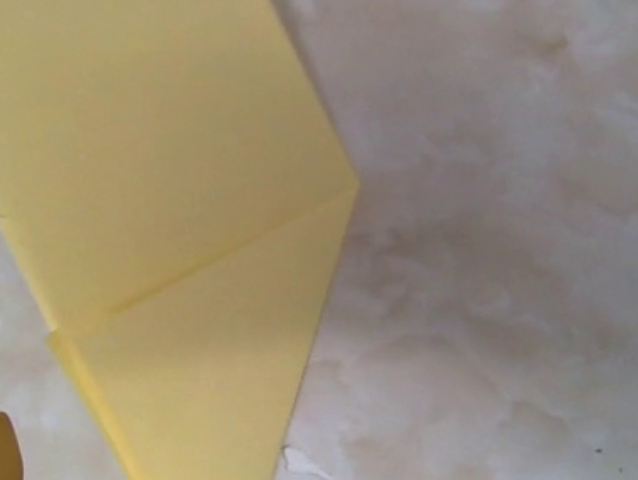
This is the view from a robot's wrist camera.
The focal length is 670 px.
[request] How far apart, point to point, are the spot at (62, 55) and the spot at (339, 288)? Measure in cm.
[reply] Roughly 10.3 cm in a straight line.
[request] What's the 3D distance the spot at (625, 348) to the spot at (206, 365)? Measure in cm.
[reply] I get 12.5 cm.
[request] What distance separates the spot at (65, 223) from the spot at (283, 465)? Measure in cm.
[reply] I'd say 9.3 cm.
[request] Give me the range from the camera to the spot at (62, 55). Measure in cm.
[reply] I'd estimate 18.0 cm.
[request] From the viewpoint of this shot, is the spot at (65, 223) under 30 cm away?
[reply] Yes
